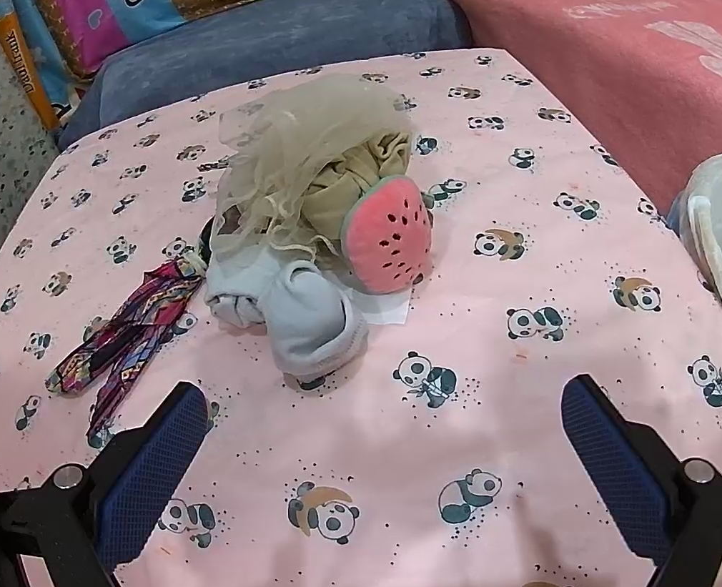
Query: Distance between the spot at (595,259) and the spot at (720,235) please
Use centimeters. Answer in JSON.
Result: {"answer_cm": 23.8}
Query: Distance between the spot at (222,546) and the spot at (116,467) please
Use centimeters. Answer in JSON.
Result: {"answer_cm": 15.5}
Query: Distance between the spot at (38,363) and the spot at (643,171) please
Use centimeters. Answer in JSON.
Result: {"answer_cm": 70.7}
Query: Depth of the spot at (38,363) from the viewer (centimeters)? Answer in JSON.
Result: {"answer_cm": 28.5}
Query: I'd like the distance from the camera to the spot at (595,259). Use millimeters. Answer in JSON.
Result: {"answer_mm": 271}
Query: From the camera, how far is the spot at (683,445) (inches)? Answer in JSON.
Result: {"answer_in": 7.2}
